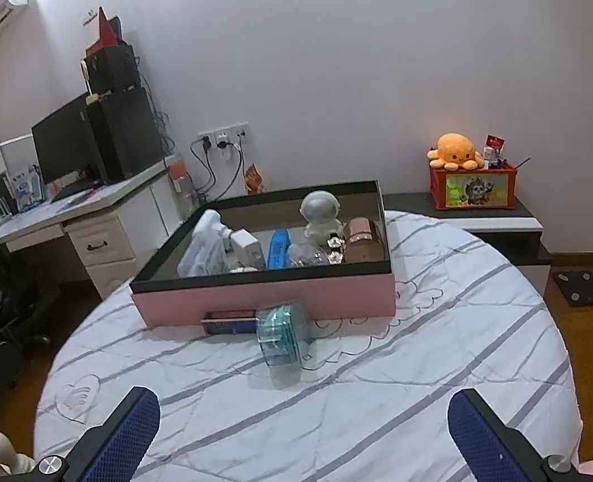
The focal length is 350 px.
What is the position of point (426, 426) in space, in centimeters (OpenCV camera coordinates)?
(8.9, 12.3, 19.9)

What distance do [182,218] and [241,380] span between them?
1.366 metres

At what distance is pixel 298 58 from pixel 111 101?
29.71 inches

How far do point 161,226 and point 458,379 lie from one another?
1365 mm

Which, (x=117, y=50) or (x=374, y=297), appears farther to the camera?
(x=117, y=50)

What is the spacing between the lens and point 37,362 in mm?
1493

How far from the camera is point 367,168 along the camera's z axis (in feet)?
4.714

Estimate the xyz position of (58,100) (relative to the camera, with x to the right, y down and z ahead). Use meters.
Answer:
(-1.323, -0.851, 1.504)

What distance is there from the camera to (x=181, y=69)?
4.463 feet

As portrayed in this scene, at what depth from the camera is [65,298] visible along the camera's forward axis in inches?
82.72

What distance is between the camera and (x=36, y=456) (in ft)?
0.705

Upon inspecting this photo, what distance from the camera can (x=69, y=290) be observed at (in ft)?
7.246

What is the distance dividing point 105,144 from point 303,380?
1333 millimetres

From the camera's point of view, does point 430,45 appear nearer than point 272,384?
No

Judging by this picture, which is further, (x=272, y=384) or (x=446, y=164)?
(x=446, y=164)

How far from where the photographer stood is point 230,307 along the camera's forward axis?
1.119 ft

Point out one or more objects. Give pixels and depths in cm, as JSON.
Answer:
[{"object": "bed", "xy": [364, 441], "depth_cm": 20.0}]

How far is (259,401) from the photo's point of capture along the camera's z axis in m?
0.251
